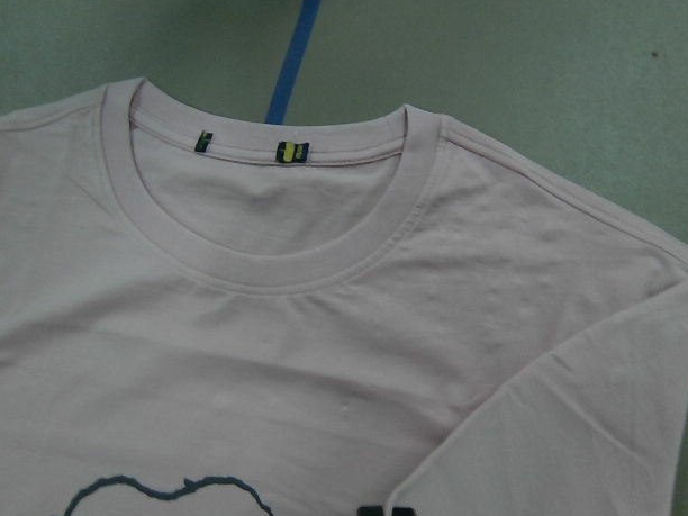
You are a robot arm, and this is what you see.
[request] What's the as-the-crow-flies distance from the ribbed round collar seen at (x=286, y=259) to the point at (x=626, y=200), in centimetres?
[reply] Around 16.7 cm
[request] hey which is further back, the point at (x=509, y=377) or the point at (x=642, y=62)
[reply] The point at (x=642, y=62)
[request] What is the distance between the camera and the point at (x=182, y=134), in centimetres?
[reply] Around 28.8 cm
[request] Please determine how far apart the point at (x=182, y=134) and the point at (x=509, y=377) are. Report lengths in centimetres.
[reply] Around 21.1 cm
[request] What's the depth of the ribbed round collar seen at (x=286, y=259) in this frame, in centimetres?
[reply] Around 26.0 cm
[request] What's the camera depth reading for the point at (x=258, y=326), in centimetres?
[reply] Around 25.2 cm
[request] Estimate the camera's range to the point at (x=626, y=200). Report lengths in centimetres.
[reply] Around 24.8 cm
